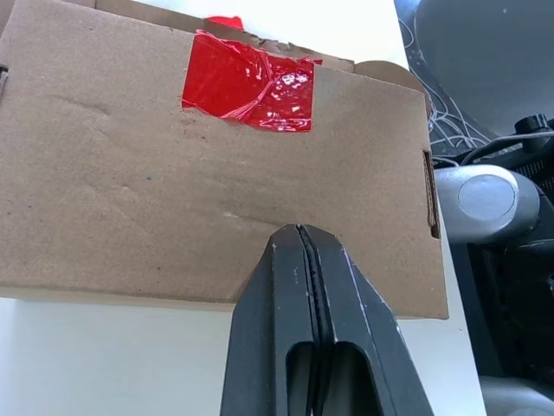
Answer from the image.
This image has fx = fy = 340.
Estimate how far from the lens point (289, 158) is. (in inches)

4.5

Can you tell how far point (190, 145) is from the camera? (in inches)

4.2

Judging from the image, how far is point (293, 230) from point (516, 227)? (in inches)

13.6

Please tell me whether point (305, 130) or point (293, 230) is farther from the camera.

point (305, 130)

